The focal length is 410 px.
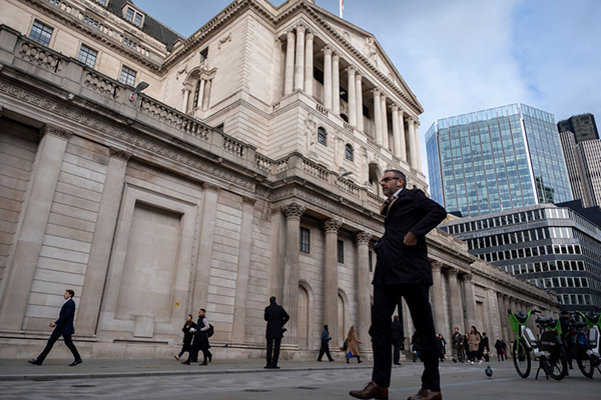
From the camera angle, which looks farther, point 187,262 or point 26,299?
point 187,262

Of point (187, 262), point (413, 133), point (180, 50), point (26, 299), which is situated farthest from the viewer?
point (413, 133)

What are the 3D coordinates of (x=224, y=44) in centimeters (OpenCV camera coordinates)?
(-561, -1154, 3019)

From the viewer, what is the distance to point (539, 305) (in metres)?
60.1

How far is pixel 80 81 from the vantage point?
602 inches

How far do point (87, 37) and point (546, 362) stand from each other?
111 feet

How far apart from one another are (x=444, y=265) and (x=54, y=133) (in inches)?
1175

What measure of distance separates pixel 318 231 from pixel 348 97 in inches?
581

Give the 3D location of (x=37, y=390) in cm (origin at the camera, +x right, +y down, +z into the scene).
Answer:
(-348, 252, 538)

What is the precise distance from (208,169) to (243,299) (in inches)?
247

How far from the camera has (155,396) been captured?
4.82 metres

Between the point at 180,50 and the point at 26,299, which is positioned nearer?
the point at 26,299

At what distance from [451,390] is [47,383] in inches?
243

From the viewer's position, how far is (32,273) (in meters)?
12.8

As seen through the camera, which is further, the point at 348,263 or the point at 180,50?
the point at 180,50

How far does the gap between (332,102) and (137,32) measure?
61.4 feet

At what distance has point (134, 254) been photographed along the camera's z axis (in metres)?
16.2

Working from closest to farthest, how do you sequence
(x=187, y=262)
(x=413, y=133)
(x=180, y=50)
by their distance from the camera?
(x=187, y=262)
(x=180, y=50)
(x=413, y=133)

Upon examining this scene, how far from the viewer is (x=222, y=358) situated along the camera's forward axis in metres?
17.1

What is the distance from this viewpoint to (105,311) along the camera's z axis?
47.5 feet

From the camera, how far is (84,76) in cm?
1548

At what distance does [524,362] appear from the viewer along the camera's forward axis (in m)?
8.88

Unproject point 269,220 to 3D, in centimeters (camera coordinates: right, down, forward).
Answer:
(-164, 110, 2180)
